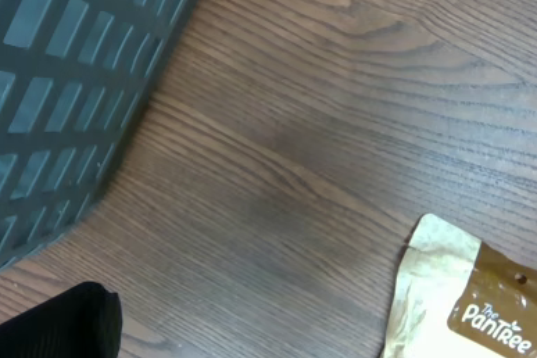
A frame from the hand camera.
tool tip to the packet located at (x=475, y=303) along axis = 0.158 m
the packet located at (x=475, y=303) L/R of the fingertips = right
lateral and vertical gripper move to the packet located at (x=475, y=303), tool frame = 0.100 m to the right / 0.155 m down
